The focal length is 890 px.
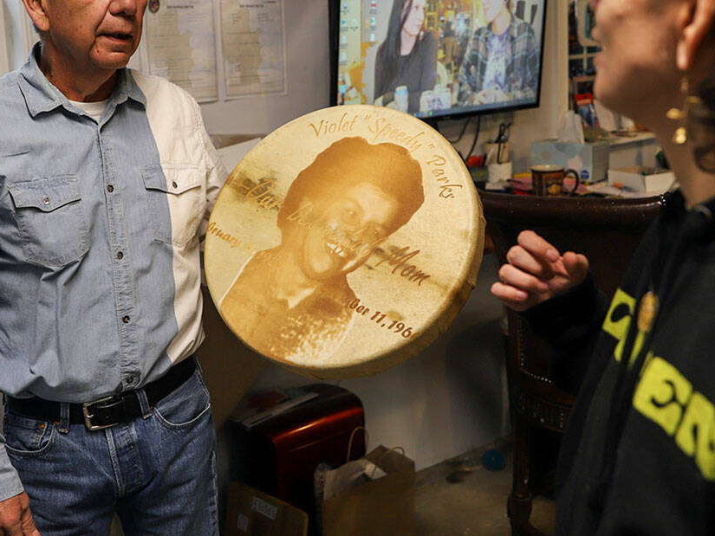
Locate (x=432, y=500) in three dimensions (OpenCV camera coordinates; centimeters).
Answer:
(27, 85, 328)

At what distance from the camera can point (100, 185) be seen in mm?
1629

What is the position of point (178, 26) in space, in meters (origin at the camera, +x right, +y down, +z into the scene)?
(-0.53, -0.71, 2.57)

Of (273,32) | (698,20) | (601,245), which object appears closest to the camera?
(698,20)

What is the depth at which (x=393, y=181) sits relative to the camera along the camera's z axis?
5.55 feet

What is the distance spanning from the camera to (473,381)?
11.6ft

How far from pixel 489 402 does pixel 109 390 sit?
225 centimetres

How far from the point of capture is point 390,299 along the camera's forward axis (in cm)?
156

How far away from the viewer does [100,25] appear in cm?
156

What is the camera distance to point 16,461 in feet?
5.38

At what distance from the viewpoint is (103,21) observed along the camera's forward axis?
1558 millimetres

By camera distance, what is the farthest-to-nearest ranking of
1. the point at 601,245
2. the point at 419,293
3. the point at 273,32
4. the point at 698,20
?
the point at 273,32
the point at 601,245
the point at 419,293
the point at 698,20

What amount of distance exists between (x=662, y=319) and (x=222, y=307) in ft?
3.34

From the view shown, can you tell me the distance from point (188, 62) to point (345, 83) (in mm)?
537

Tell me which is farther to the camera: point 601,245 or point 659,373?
point 601,245

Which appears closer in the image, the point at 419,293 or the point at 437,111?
the point at 419,293

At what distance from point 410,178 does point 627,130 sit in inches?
114

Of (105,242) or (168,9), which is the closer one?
(105,242)

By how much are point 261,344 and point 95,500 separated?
1.41 ft

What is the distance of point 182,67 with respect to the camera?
2601 mm

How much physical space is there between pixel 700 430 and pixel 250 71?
7.40 ft

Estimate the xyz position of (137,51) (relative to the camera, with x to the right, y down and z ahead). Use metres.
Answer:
(-0.63, -0.62, 2.51)

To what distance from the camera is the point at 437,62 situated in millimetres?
3169
